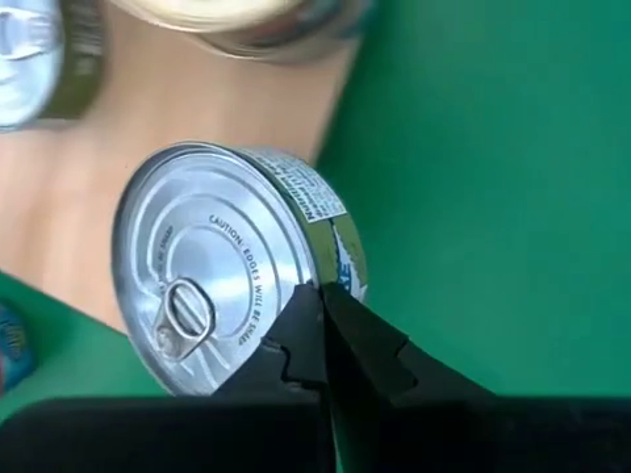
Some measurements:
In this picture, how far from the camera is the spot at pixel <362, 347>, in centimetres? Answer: 7.4 cm
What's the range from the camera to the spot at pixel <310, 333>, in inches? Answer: 3.1 in
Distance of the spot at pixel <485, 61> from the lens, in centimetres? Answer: 21.0 cm
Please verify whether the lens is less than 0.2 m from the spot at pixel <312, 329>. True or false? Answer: True
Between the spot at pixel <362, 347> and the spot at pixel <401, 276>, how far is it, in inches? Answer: 6.8 in
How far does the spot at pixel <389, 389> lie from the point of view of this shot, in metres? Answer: 0.061 m
